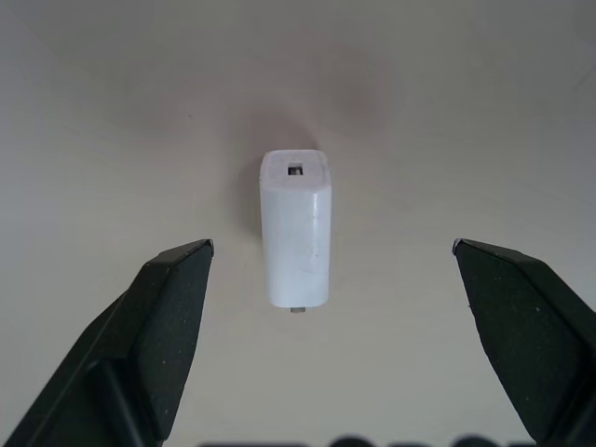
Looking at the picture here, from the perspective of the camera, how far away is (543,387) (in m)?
0.067

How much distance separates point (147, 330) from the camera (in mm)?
62

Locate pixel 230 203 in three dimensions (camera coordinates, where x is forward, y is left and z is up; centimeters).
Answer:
(14.5, 2.7, 0.8)

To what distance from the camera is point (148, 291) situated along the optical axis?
6.8cm

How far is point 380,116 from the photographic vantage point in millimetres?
131

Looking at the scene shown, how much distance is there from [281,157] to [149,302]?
0.241 feet

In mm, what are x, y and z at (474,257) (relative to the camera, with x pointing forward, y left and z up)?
(93, -45, -9)

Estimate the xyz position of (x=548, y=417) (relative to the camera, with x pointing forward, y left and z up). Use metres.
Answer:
(0.066, -0.046, -0.035)

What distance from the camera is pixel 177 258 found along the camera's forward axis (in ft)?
0.264

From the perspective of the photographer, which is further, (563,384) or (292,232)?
(292,232)

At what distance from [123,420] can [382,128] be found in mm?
116

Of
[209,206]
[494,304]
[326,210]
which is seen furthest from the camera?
[209,206]

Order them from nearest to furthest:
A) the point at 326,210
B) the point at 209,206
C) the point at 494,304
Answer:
the point at 494,304 < the point at 326,210 < the point at 209,206

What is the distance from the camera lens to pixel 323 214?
11.5 cm

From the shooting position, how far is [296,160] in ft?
0.407

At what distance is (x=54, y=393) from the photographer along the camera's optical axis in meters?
0.056

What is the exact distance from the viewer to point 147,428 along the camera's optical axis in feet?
0.211

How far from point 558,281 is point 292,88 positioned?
0.315 feet

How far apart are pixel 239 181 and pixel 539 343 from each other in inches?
4.23

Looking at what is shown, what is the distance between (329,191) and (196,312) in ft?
0.173

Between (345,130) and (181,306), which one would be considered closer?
(181,306)

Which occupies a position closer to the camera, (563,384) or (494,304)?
(563,384)

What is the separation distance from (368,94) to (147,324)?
0.103 m
